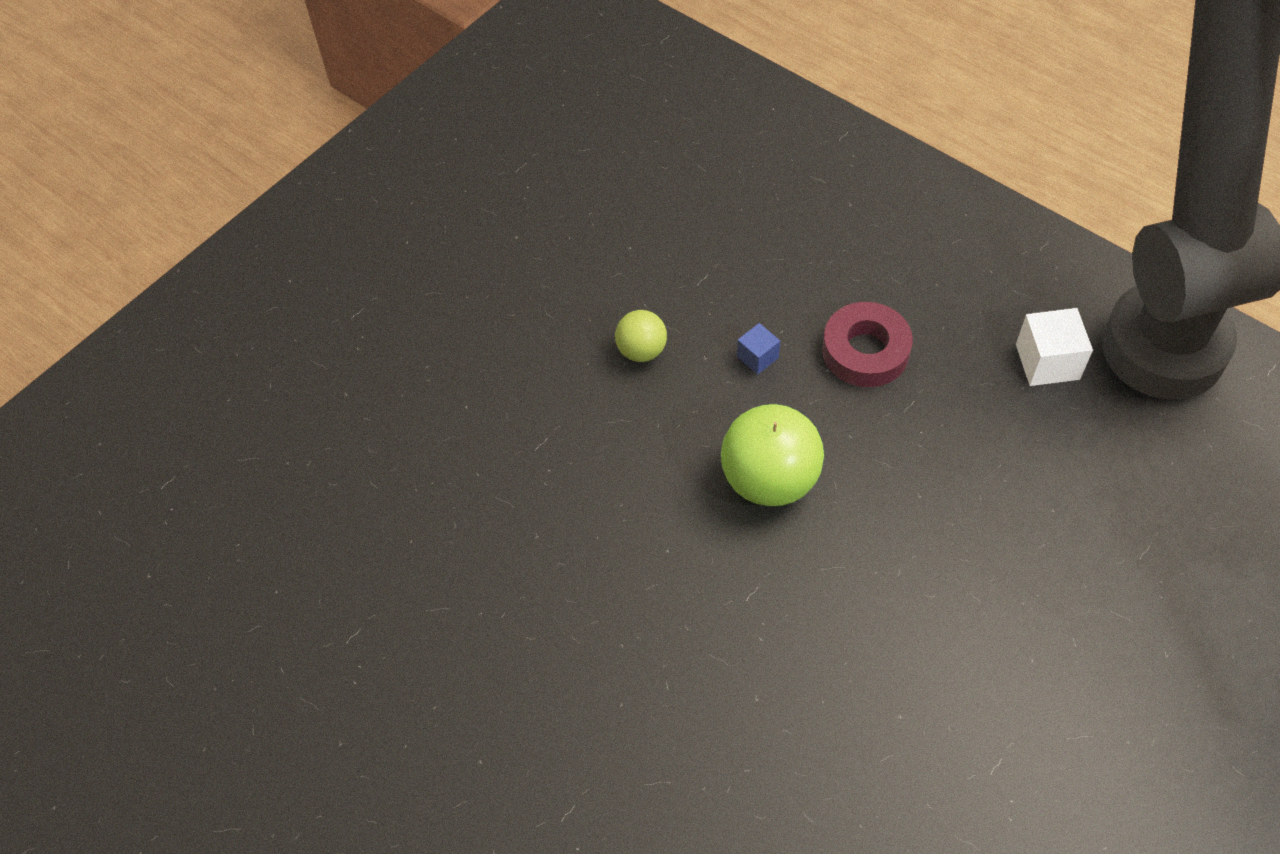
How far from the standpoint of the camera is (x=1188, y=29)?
2.479 meters

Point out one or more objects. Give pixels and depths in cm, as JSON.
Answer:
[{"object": "cube", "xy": [758, 348], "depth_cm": 104.5}]

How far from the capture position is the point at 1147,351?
1018 mm

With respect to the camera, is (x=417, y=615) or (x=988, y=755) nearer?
(x=988, y=755)

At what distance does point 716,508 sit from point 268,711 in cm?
34.2

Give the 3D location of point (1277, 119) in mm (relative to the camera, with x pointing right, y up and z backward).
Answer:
(1095, 528, -2358)

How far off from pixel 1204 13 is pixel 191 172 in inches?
74.81

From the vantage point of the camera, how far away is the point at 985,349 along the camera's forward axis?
1066mm

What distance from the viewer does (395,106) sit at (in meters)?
1.223

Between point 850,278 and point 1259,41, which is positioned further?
point 850,278

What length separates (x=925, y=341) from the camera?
107.2 centimetres

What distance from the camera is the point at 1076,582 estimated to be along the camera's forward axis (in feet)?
3.150

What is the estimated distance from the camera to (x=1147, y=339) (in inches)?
40.25

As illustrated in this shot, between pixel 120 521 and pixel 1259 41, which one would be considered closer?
pixel 1259 41

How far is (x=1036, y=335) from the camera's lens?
40.32 inches

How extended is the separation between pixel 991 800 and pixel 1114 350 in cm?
36.0

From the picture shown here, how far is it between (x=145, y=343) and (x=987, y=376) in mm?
662

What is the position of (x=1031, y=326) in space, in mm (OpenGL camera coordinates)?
(293, 75, -1028)
